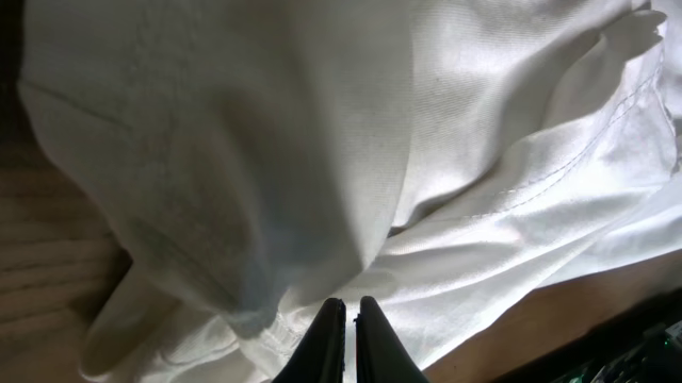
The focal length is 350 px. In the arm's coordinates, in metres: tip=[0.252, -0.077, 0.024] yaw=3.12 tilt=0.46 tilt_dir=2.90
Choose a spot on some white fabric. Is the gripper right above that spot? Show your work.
White fabric: pixel (214, 112)
Spot straight below the gripper: (296, 237)
Offset right in the picture ~ -0.020 m
Offset up in the picture ~ 0.049 m
Picture right, in the arm's axes = (cos(yaw), sin(yaw)) = (cos(3.12), sin(3.12)) = (-1.000, 0.022)
Picture up, in the arm's axes = (-sin(yaw), cos(yaw)) = (-0.022, -1.000)
Move = offset right * picture right + offset up * picture up = -0.020 * (-1.000, 0.022) + 0.049 * (-0.022, -1.000) = (0.019, -0.049) m
Goal = tip + move = (0.252, -0.077) + (0.019, -0.049) = (0.271, -0.126) m
Distance to move = sqrt(0.019**2 + (-0.049)**2) = 0.053 m
Lined up (within 0.02 m)? 0.053 >= 0.02, so no
